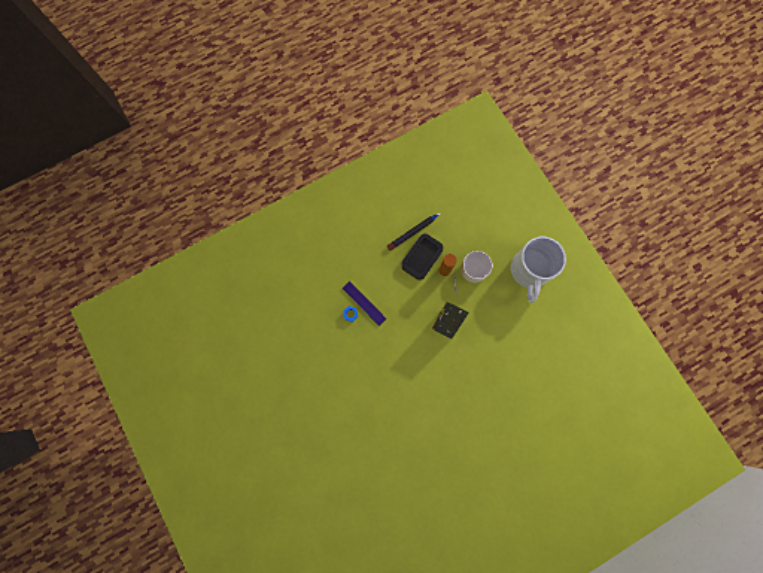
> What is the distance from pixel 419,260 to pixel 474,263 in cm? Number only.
11
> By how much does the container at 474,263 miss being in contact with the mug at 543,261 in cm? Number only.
4
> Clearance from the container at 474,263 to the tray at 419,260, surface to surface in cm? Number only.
4
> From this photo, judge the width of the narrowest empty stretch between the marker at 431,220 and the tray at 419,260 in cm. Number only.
1
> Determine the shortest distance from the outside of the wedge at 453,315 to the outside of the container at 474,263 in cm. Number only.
7
